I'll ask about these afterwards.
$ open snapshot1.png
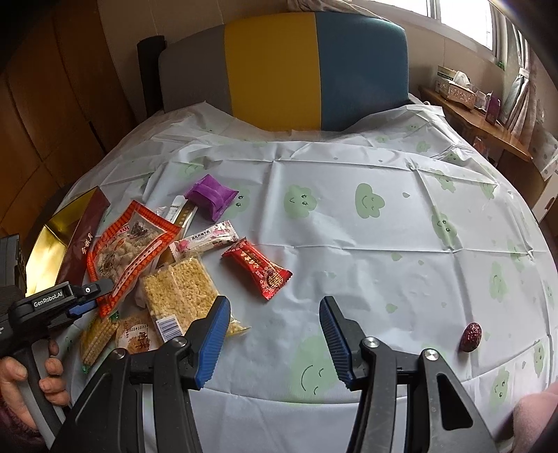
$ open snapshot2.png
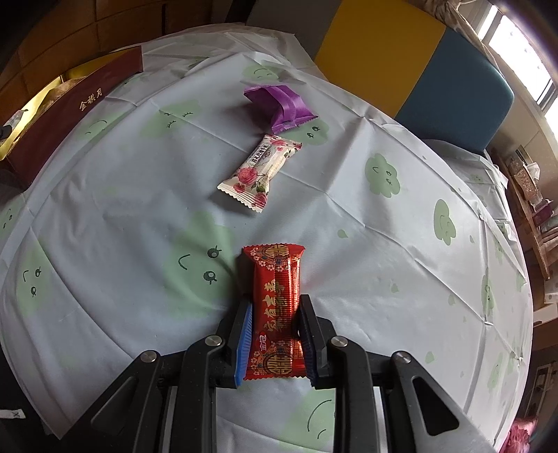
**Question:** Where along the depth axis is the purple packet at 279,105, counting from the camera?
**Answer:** 16.6cm

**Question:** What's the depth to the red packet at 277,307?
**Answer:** 10.8cm

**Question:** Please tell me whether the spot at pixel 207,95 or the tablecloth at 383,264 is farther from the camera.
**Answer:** the spot at pixel 207,95

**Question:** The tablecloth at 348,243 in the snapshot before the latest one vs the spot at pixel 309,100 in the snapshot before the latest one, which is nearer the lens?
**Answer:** the tablecloth at 348,243 in the snapshot before the latest one

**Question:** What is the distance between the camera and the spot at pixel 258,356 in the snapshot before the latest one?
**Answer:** 17.8cm

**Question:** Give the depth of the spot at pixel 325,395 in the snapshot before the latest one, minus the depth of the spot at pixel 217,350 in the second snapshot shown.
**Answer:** 7.7cm

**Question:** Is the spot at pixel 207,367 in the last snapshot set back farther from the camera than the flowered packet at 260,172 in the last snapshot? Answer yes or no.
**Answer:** no

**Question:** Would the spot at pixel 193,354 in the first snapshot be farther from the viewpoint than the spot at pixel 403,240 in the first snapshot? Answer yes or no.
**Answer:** no

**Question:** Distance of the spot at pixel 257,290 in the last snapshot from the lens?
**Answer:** 11.2cm

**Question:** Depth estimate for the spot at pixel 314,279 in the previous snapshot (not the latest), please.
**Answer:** 22.1cm

